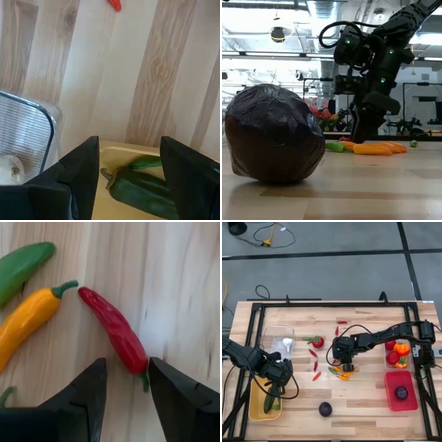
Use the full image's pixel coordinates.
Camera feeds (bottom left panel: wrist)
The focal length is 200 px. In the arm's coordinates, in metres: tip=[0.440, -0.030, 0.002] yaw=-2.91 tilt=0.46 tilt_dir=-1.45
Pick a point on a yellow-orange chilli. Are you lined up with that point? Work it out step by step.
Yellow-orange chilli: at (23, 329)
Spot straight below the gripper: (127, 366)
Error right in the picture ~ -0.053 m
Error up in the picture ~ 0.019 m
Picture right, in the arm's axes = (cos(yaw), sin(yaw)) = (cos(-2.91), sin(-2.91)) = (-0.973, -0.230)
Picture up, in the arm's axes = (-sin(yaw), cos(yaw)) = (0.230, -0.973)
Move = error right * picture right + error up * picture up = -0.053 * (-0.973, -0.230) + 0.019 * (0.230, -0.973) = (0.056, -0.006) m
Target = tip + move = (0.440, -0.030) + (0.056, -0.006) = (0.496, -0.036) m
Length of the move = sqrt(0.056**2 + (-0.006)**2) = 0.056 m
Lined up (within 0.02 m)? 0.056 >= 0.02, so no
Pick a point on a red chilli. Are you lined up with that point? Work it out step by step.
Red chilli: at (115, 330)
Spot straight below the gripper: (127, 366)
Error right in the picture ~ -0.008 m
Error up in the picture ~ 0.019 m
Picture right, in the arm's axes = (cos(yaw), sin(yaw)) = (cos(-2.91), sin(-2.91)) = (-0.973, -0.230)
Picture up, in the arm's axes = (-sin(yaw), cos(yaw)) = (0.230, -0.973)
Move = error right * picture right + error up * picture up = -0.008 * (-0.973, -0.230) + 0.019 * (0.230, -0.973) = (0.012, -0.017) m
Target = tip + move = (0.440, -0.030) + (0.012, -0.017) = (0.452, -0.047) m
Length of the move = sqrt(0.012**2 + (-0.017)**2) = 0.021 m
Lined up (within 0.02 m)? 0.021 >= 0.02, so no
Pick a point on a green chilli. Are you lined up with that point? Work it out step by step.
Green chilli: at (4, 276)
Spot straight below the gripper: (127, 366)
Error right in the picture ~ -0.064 m
Error up in the picture ~ 0.046 m
Picture right, in the arm's axes = (cos(yaw), sin(yaw)) = (cos(-2.91), sin(-2.91)) = (-0.973, -0.230)
Picture up, in the arm's axes = (-sin(yaw), cos(yaw)) = (0.230, -0.973)
Move = error right * picture right + error up * picture up = -0.064 * (-0.973, -0.230) + 0.046 * (0.230, -0.973) = (0.073, -0.030) m
Target = tip + move = (0.440, -0.030) + (0.073, -0.030) = (0.513, -0.060) m
Length of the move = sqrt(0.073**2 + (-0.030)**2) = 0.079 m
Lined up (within 0.02 m)? 0.079 >= 0.02, so no
